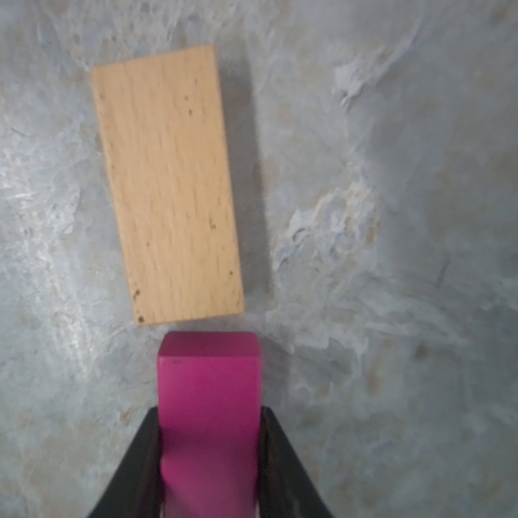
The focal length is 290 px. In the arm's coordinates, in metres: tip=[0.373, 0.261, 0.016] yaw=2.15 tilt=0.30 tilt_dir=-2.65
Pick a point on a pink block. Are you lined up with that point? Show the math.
Pink block: at (207, 363)
Going straight down, the gripper lands at: (218, 424)
Error right in the picture ≈ -0.004 m
Error up in the picture ≈ 0.027 m
Picture right, in the arm's axes = (cos(yaw), sin(yaw)) = (cos(2.15), sin(2.15)) = (-0.547, 0.837)
Picture up, in the arm's axes = (-sin(yaw), cos(yaw)) = (-0.837, -0.547)
Move = error right × picture right + error up × picture up = -0.004 × (-0.547, 0.837) + 0.027 × (-0.837, -0.547) = (-0.020, -0.018) m
Target = tip + move = (0.373, 0.261) + (-0.020, -0.018) = (0.353, 0.243) m
Length of the move = √((-0.020)² + (-0.018)²) = 0.027 m
Lined up (within 0.02 m)? 0.027 ≥ 0.02, so no
